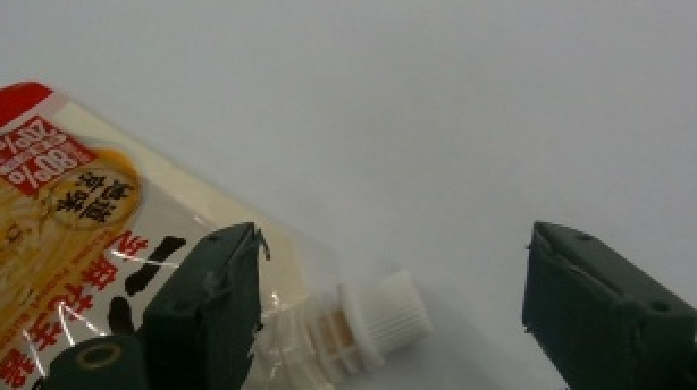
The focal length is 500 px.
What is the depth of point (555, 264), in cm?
8.5
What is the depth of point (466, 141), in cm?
16.0
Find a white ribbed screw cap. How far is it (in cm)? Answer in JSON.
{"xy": [382, 307], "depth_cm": 12.9}
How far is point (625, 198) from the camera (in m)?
0.151
